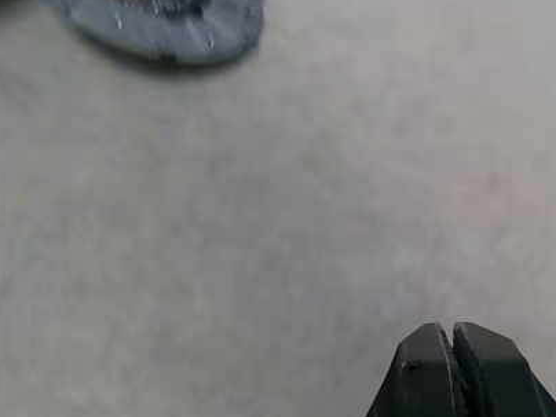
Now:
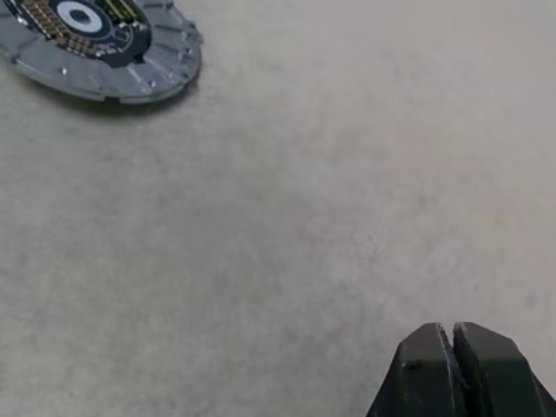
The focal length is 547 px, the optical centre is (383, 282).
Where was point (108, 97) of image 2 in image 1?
[163, 55]
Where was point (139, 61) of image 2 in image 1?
[198, 19]
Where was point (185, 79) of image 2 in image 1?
[245, 39]
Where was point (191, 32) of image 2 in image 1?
out of view
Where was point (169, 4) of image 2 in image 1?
out of view
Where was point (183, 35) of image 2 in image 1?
out of view
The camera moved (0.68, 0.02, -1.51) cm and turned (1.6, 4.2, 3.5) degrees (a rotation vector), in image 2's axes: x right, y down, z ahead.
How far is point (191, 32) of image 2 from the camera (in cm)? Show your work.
Same point in image 1: out of view, so can't triangulate
Estimated depth ≈ 18.8 cm
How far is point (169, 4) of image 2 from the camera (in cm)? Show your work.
Same point in image 1: out of view, so can't triangulate
Estimated depth ≈ 18.7 cm
